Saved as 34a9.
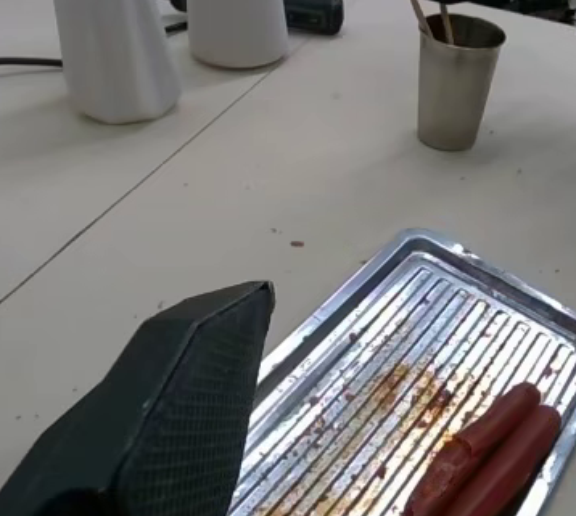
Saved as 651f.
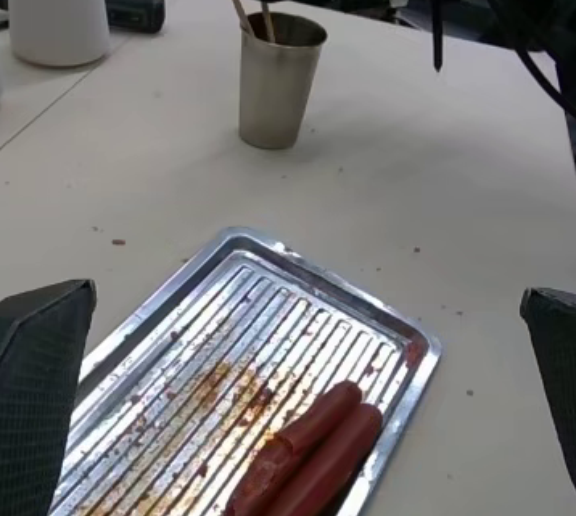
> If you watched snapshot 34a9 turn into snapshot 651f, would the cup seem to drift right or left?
left
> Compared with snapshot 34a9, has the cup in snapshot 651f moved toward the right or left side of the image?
left
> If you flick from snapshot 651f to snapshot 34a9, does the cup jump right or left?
right
